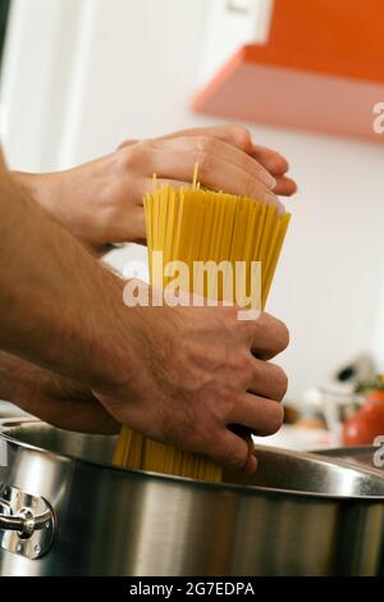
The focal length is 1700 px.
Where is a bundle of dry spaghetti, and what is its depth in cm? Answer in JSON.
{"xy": [204, 244], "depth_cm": 118.9}
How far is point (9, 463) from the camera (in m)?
1.090
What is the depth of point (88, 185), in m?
1.503
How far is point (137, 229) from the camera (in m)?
1.438
